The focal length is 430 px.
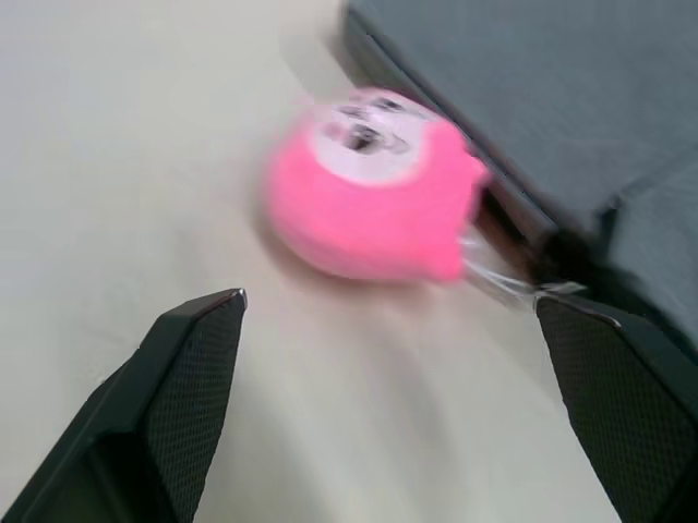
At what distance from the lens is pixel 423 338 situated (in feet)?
0.573

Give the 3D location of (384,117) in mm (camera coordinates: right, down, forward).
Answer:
(15, -59, 176)

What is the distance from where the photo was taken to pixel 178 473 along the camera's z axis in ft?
0.214

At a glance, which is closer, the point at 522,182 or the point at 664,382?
the point at 664,382

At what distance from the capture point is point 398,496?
5.63 inches

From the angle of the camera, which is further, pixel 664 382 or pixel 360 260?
pixel 360 260

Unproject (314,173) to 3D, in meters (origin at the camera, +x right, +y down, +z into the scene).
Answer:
(-0.013, -0.032, 0.160)

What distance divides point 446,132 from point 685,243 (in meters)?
0.101

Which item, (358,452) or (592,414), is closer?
(592,414)

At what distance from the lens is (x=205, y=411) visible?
76mm

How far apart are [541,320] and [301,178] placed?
0.324 ft

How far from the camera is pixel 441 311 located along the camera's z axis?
0.598ft

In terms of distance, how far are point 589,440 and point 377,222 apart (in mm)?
93

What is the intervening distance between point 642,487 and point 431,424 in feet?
0.311

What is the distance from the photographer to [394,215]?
0.153m

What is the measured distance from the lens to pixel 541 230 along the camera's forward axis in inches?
6.71

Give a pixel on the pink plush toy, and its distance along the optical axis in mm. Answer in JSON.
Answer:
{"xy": [371, 192], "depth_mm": 155}

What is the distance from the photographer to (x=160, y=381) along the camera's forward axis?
62mm
